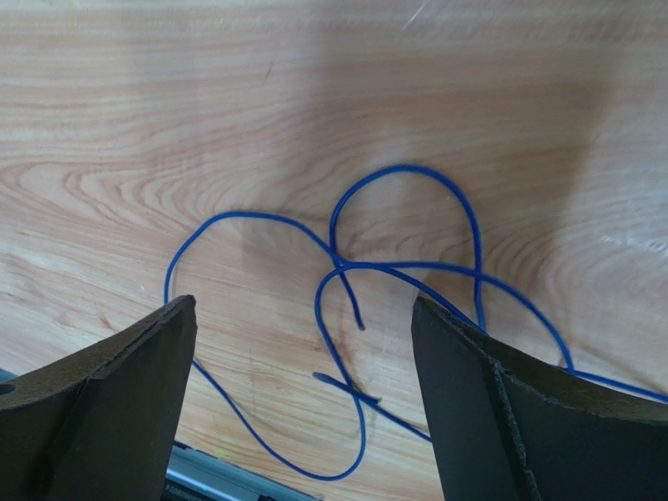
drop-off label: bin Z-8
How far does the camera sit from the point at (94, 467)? 8cm
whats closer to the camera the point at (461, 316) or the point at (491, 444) the point at (491, 444)
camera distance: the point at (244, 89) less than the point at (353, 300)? yes
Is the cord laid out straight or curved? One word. Curved
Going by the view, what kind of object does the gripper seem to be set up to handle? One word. Cable
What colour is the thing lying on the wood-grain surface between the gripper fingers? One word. Blue
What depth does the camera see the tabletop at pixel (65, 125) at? 17cm
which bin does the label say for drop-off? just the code Z-8
